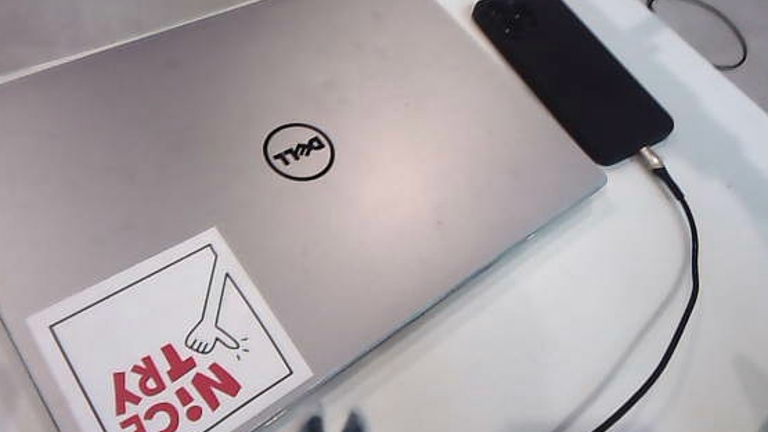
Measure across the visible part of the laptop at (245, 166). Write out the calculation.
Real span ≈ 32.6 cm
Endpoints: (7, 329), (457, 23)
Span in pixels = √((457 - 7)² + (329 - 23)²) = 544 px
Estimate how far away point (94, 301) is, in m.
0.285
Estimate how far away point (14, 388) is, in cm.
27.6
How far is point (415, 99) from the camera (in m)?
0.399
